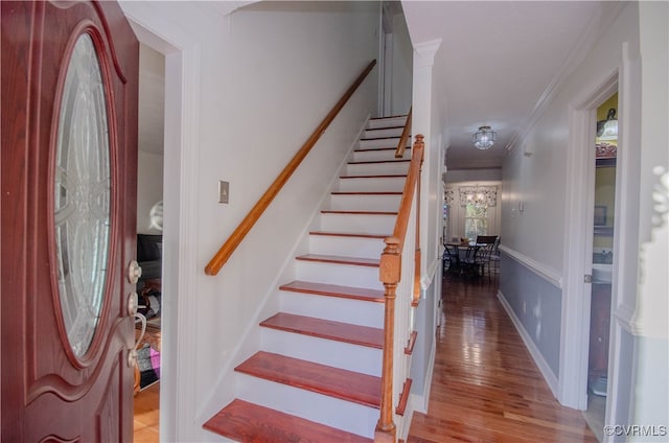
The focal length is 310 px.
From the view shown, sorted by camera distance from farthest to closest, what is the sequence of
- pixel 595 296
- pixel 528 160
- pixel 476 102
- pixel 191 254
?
pixel 528 160, pixel 476 102, pixel 595 296, pixel 191 254

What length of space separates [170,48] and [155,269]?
3769 millimetres

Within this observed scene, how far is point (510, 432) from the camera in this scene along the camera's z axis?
6.68 ft

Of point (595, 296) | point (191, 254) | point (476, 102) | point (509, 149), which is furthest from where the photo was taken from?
point (509, 149)

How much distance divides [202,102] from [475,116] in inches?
118

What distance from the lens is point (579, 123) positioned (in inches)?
89.6

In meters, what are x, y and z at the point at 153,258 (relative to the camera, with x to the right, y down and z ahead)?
(-2.67, 0.55, 4.63)

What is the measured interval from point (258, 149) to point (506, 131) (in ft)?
11.4

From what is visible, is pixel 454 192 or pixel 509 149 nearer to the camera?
pixel 509 149

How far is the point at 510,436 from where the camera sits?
200 centimetres

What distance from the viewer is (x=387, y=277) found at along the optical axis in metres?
1.20

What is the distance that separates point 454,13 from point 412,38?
1.03 ft

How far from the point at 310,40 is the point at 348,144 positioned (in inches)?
45.8

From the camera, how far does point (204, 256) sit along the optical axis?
1586 millimetres

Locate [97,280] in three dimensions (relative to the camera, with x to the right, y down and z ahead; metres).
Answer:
(-0.64, 0.16, 0.86)

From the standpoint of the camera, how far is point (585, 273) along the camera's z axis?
225cm

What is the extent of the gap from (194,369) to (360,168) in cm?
246

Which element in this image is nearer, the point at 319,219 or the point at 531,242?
the point at 319,219

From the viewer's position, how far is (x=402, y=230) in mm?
1364

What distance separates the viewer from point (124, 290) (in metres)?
0.99

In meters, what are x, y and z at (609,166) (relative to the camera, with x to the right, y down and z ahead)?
(2.57, -0.51, 2.94)

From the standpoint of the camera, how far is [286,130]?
2359 mm
